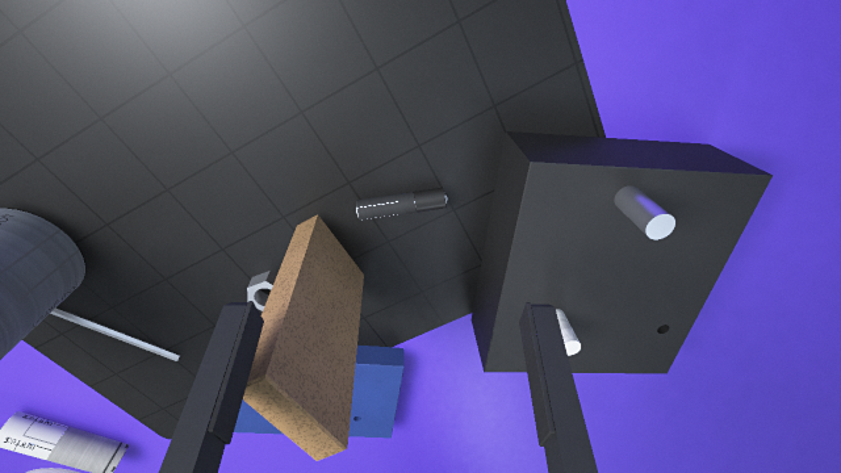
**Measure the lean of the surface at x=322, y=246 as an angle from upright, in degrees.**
0

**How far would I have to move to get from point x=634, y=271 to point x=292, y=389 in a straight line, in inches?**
6.1

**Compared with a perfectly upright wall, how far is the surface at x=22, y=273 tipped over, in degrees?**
0

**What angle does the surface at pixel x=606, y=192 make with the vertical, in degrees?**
90

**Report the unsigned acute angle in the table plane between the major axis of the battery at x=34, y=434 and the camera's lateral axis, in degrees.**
36

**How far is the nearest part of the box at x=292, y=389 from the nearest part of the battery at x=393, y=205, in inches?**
0.7

